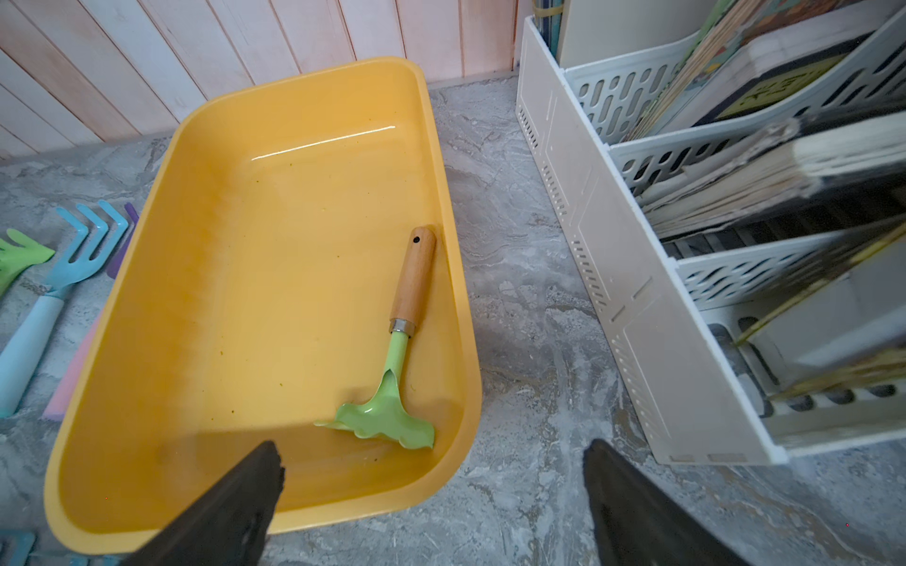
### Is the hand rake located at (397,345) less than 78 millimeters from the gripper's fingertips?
No

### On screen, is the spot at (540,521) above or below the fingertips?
Below

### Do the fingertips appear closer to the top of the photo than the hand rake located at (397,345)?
No

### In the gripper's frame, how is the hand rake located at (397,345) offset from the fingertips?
30 millimeters left, 59 millimeters down and 128 millimeters forward

